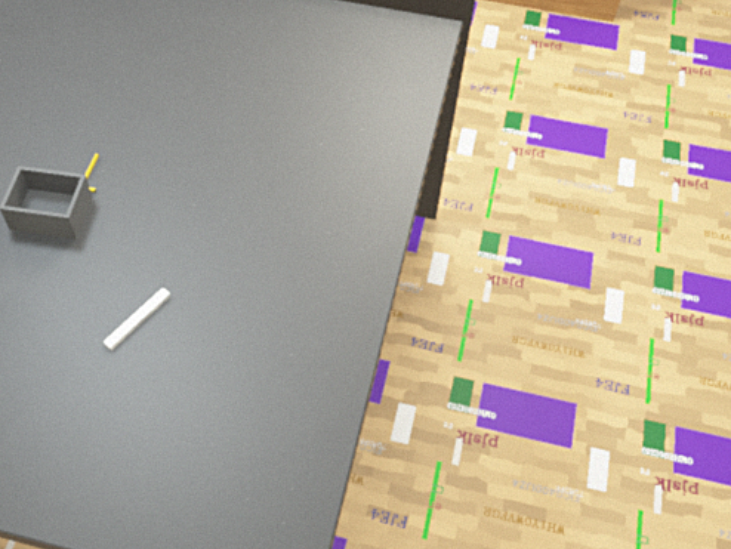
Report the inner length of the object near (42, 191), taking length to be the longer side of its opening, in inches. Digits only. 3
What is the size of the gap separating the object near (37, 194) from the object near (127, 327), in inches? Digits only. 6
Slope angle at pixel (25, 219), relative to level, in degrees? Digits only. 89
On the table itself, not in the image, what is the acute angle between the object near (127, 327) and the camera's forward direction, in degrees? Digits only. 34
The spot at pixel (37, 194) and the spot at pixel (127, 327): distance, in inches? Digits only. 10
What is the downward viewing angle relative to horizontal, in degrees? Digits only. 56
